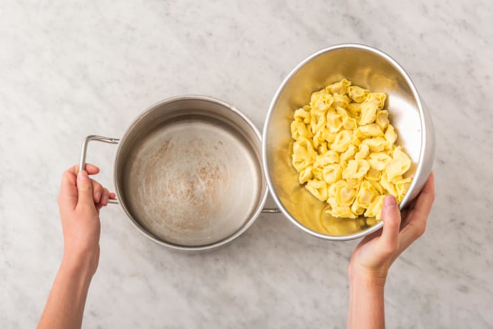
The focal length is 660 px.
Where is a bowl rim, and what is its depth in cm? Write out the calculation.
Location: (269, 116)
Endpoints: (311, 233), (370, 47)
Apparent size = √((370 - 311)² + (233 - 47)²) = 195 px
Real size ≈ 26.0 cm
Depth = focal length × real size / apparent size = 660 × 26.0 / 195 = 88.0 cm
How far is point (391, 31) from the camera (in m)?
1.153
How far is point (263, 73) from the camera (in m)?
1.142
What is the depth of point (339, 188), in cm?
92.2
